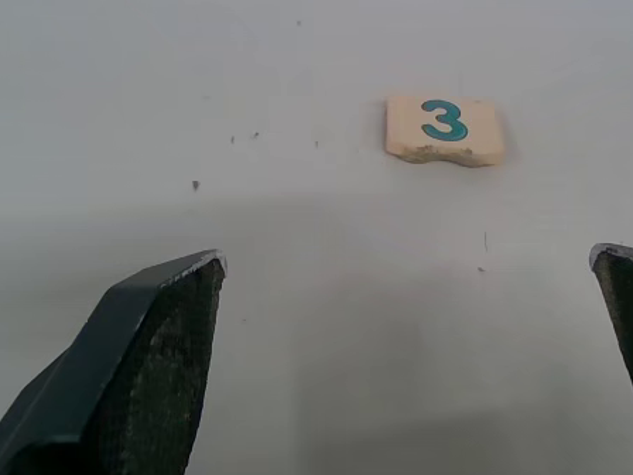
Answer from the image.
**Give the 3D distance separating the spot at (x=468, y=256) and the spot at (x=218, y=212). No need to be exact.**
6 cm

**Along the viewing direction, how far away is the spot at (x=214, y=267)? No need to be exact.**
10 cm

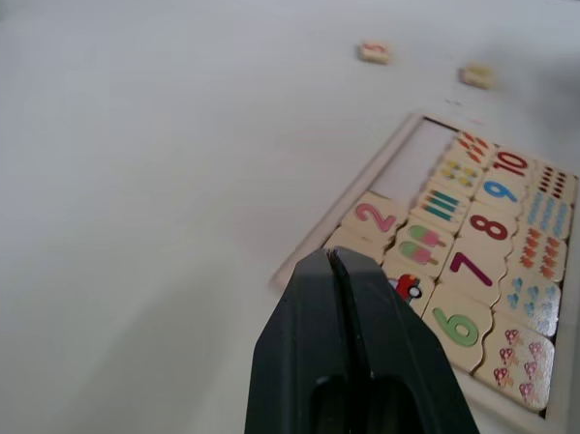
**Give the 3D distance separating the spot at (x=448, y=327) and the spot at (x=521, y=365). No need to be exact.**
3 cm

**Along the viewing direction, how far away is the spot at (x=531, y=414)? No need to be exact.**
14 cm

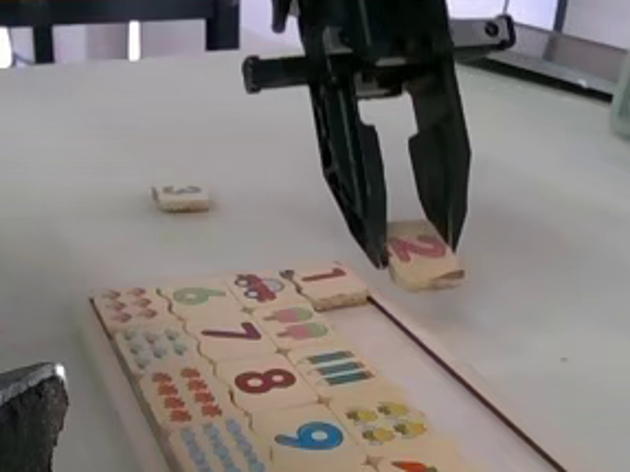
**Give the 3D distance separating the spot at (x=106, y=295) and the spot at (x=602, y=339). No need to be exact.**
20 cm

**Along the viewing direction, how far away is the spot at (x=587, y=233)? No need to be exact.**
45 cm

